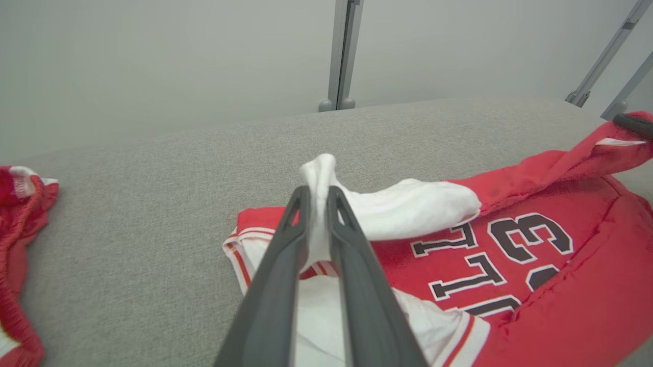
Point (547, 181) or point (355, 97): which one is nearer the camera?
point (547, 181)

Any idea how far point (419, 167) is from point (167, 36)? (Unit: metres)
around 0.535 metres

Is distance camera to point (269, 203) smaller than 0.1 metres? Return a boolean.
false

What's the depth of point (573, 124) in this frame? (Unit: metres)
around 0.423 metres

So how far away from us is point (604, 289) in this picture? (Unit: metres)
around 0.177 metres

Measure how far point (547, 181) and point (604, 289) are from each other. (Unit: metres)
around 0.098 metres

